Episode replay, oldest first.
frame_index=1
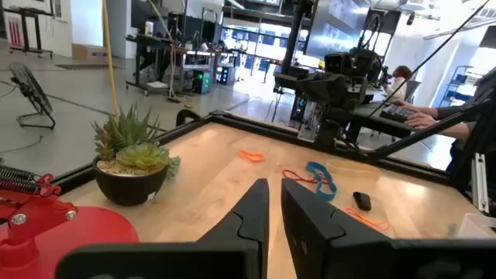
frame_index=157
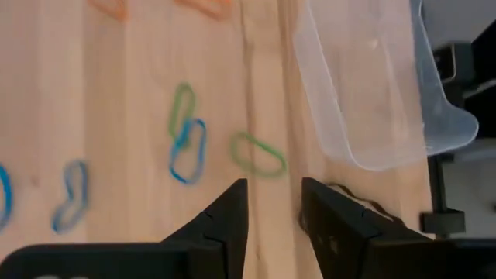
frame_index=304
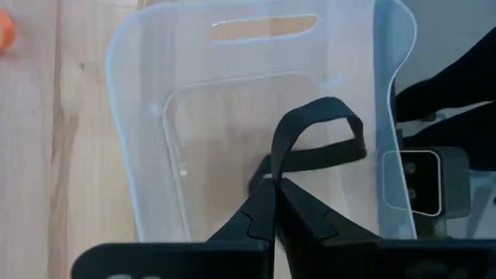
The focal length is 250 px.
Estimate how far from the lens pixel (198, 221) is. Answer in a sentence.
It's 0.16m away.
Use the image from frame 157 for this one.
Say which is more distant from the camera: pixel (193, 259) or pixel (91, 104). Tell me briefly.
Pixel (91, 104), I'd say.
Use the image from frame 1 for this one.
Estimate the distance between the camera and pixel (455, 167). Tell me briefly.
0.67m.
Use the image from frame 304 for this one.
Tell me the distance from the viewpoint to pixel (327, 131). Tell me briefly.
Roughly 0.19m.
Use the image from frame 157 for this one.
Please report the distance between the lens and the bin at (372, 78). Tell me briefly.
Somewhere near 0.32m.
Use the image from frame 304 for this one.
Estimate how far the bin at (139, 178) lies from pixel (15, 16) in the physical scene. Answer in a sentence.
That's roughly 0.12m.
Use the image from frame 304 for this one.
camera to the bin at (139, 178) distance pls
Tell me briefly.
0.16m, roughly.
